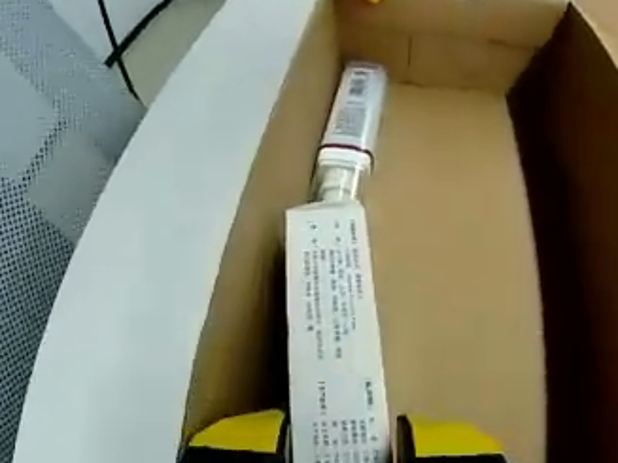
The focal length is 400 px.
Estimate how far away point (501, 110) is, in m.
0.255
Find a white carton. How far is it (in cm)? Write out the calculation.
Location: (335, 361)
Opposite edges: (292, 389), (385, 384)
Size in the image = √((385 - 292)² + (389 - 384)²) = 93 px
True size ≈ 2.5 cm
Distance from the camera = focal length × true size / size in the image = 400 × 2.5 / 93 = 10.8 cm
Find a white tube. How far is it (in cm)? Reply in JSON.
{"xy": [348, 144], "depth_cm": 20.0}
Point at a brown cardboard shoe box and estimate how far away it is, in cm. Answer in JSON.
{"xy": [583, 288], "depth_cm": 17.0}
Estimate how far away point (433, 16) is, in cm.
22.2
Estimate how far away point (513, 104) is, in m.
0.258
